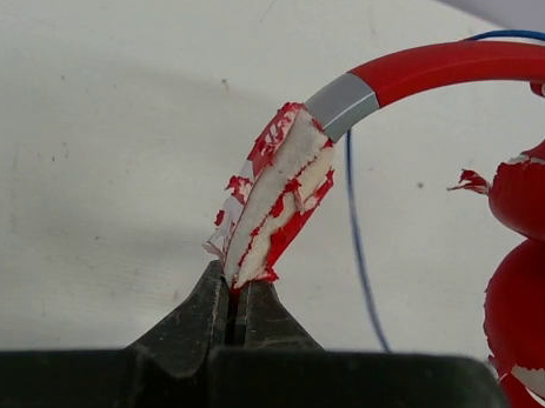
Question: The headband at pixel (273, 200) — depth, in cm?
Answer: 11.2

Question: Let me know the depth of the spot at pixel (42, 260). Give it in cm.
Answer: 30.4

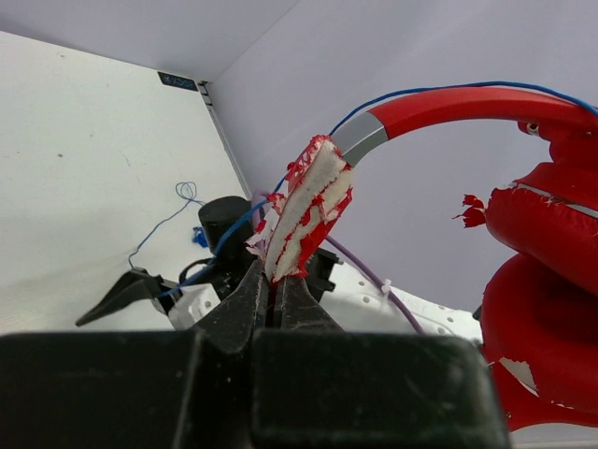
Question: The spot at pixel (221, 294) — depth, in cm?
Answer: 41.1

Question: Let me know the depth of the spot at pixel (441, 36). Give it in cm.
Answer: 67.4

